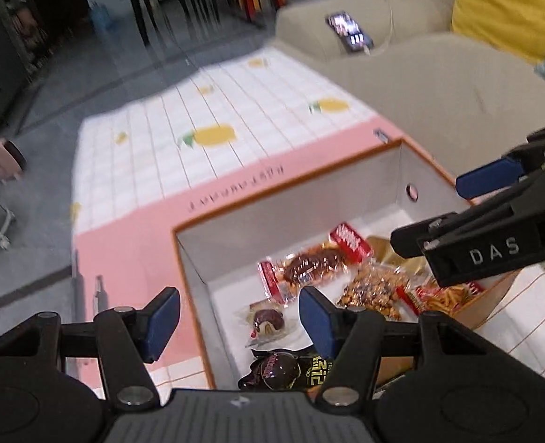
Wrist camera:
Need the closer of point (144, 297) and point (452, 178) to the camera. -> point (452, 178)
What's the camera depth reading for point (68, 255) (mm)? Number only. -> 1084
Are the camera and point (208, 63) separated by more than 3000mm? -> no
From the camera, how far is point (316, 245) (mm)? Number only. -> 447
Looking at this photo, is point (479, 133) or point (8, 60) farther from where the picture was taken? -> point (8, 60)
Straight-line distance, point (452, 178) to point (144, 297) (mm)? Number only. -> 404
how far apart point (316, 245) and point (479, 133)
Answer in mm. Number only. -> 389
